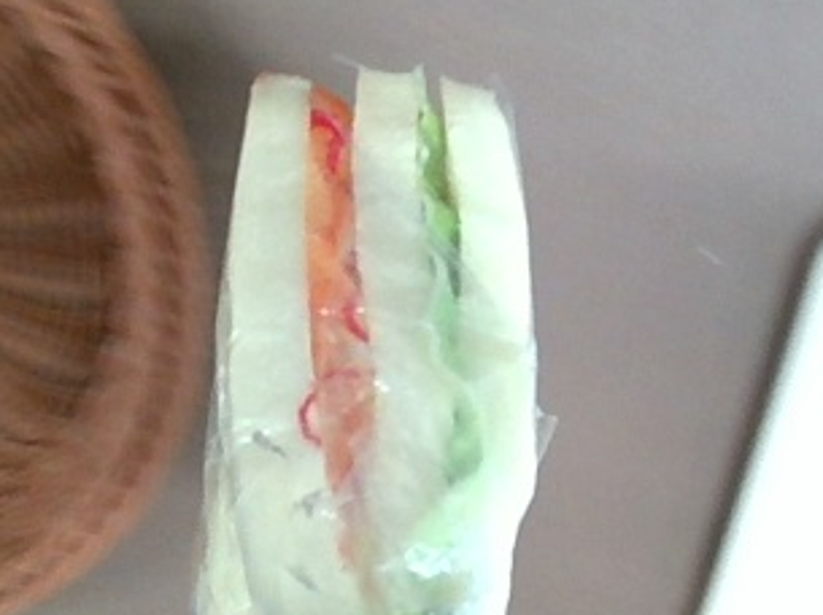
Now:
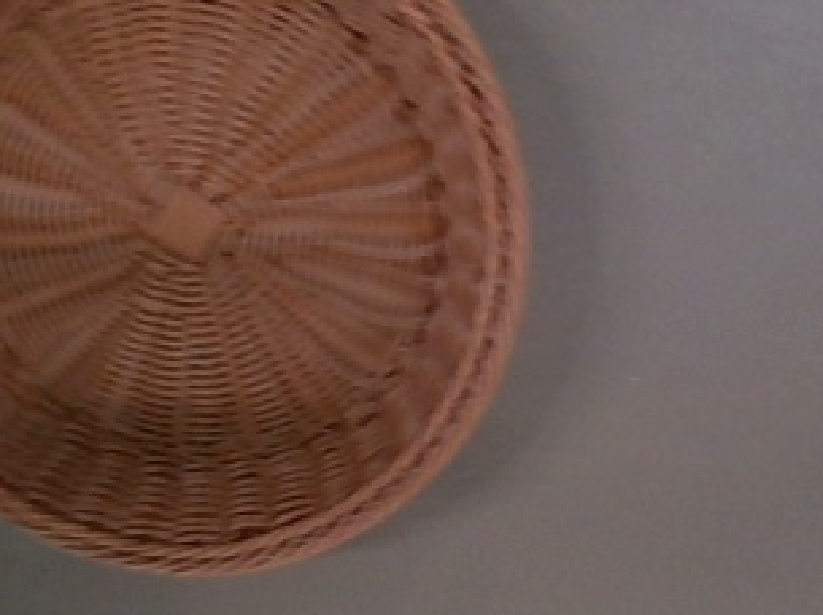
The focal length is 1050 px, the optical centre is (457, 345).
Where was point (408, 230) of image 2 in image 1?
[76, 291]
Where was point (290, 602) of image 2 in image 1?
out of view
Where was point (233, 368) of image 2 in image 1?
out of view
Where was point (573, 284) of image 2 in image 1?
hidden
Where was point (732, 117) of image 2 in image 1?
hidden
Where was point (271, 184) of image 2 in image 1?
out of view
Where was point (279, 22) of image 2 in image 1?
out of view
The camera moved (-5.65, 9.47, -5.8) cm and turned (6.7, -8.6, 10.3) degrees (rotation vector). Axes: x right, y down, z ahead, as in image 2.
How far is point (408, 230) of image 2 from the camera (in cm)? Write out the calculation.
Match in image 1: (76, 291)
Lens distortion: small
Without the rotation = (76, 291) rotated by (-6.7, 8.6, -10.3) degrees = (252, 466)
Disparity in y = 466 - 230 = 236 px
Pixels from centre = 466 - 345 = 121 px
Depth = (focal length * move down - pixels from centre * move ahead) / disparity = (1050 * 9.47 - 121 * (-5.8)) / 236 = (9943.5 - (-701.8)) / 236 = 10645.3 / 236 = 45.1 cm
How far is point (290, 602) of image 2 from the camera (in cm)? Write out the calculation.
Match in image 1: out of view, so can't triangulate
Depth by eye ≈ 51.6 cm
